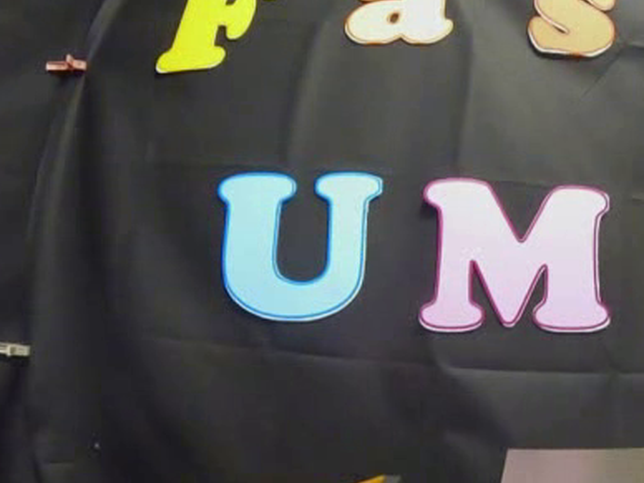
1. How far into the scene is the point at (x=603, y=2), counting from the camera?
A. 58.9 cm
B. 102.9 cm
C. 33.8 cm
B. 102.9 cm
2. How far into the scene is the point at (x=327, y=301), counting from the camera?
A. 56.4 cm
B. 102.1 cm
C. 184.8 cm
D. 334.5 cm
B. 102.1 cm
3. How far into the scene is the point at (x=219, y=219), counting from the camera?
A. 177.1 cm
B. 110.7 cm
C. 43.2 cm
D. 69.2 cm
B. 110.7 cm
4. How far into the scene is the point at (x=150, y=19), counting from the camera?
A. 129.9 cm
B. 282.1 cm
A. 129.9 cm
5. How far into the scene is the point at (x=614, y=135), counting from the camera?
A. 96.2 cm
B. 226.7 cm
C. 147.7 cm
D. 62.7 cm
A. 96.2 cm
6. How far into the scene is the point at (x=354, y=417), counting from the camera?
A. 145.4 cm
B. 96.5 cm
B. 96.5 cm
